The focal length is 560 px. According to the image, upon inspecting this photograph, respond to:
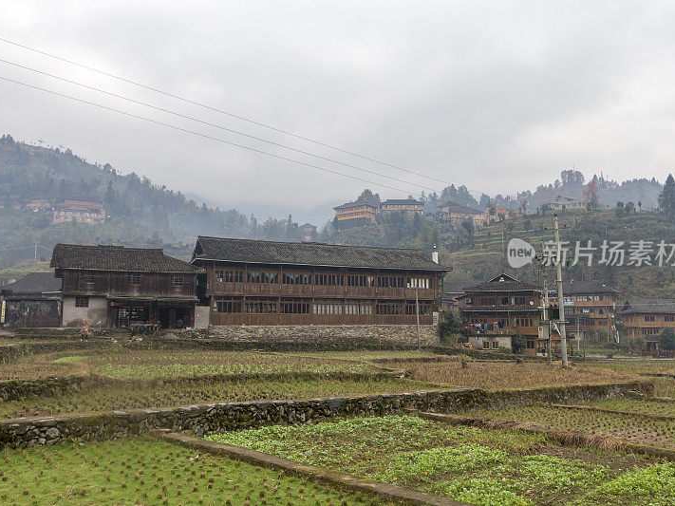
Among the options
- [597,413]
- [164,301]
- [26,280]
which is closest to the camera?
[597,413]

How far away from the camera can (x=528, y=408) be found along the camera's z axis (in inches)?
777

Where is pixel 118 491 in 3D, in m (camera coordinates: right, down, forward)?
(-3.48, 3.79, 8.82)

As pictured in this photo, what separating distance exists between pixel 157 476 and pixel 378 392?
433 inches

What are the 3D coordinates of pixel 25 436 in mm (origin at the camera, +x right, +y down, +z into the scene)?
(-6585, 3866, 11716)

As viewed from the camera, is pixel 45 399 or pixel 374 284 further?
pixel 374 284

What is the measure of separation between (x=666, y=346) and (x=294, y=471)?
65736mm

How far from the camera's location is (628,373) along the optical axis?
3194 centimetres

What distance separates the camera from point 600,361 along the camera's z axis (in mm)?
50664

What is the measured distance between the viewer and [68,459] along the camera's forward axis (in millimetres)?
10863

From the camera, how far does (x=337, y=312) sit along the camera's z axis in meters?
51.1

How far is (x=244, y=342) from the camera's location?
3825cm

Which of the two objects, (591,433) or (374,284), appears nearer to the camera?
(591,433)

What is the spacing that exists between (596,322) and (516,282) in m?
22.5

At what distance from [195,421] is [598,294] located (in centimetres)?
7376

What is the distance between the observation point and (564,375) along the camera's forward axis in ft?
87.1

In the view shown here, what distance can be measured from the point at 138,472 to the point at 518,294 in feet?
178

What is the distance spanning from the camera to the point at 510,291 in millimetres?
59264

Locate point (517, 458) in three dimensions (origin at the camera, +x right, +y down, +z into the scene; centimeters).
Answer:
(370, 421, 1138)

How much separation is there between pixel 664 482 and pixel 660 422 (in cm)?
873

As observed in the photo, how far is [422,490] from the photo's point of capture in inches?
360

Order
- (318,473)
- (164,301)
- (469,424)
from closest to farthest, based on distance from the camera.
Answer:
(318,473) < (469,424) < (164,301)

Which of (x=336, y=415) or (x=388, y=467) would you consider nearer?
(x=388, y=467)
